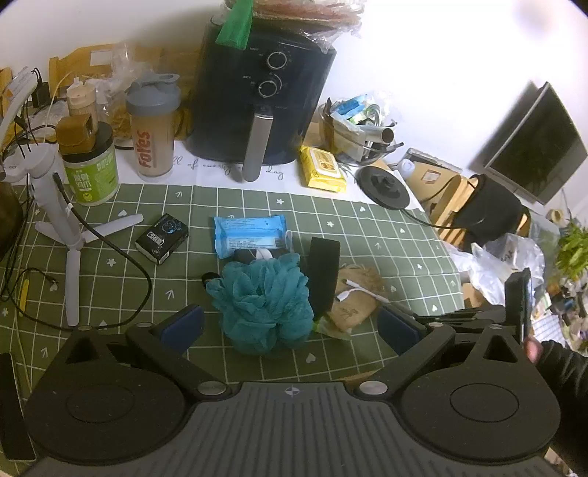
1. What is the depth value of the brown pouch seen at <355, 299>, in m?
Around 0.409m.
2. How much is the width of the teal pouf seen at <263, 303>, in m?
Maybe 0.108m.
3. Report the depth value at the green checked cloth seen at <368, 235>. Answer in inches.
About 21.6in.
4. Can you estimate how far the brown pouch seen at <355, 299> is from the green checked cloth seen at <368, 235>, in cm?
18.4cm
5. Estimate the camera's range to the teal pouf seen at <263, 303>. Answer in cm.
I'd estimate 30.1cm.
